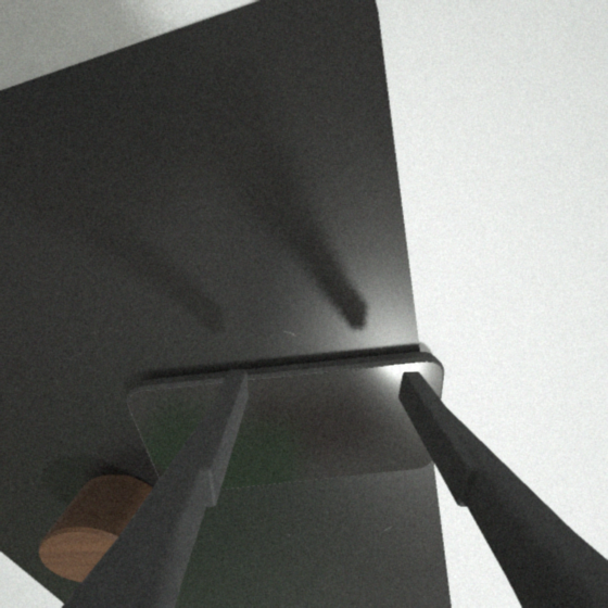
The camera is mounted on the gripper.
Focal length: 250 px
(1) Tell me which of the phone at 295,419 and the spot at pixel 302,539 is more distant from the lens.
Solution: That would be the spot at pixel 302,539.
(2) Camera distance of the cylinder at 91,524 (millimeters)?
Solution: Approximately 124 millimeters.
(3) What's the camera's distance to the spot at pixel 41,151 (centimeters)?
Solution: Depth: 9.1 centimeters.
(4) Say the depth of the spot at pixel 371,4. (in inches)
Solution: The camera is 3.2 inches from the spot at pixel 371,4.
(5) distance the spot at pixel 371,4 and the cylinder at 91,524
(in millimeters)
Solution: Roughly 249 millimeters in a straight line.
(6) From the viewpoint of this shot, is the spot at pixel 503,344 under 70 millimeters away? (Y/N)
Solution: N
